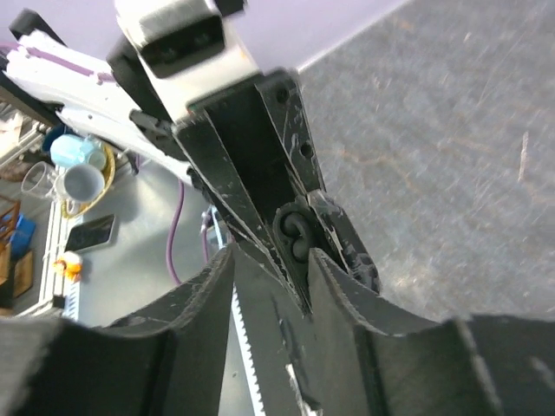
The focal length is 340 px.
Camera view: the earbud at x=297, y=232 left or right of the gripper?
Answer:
Right.
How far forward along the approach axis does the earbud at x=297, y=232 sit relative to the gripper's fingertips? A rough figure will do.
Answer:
Approx. 1 in.
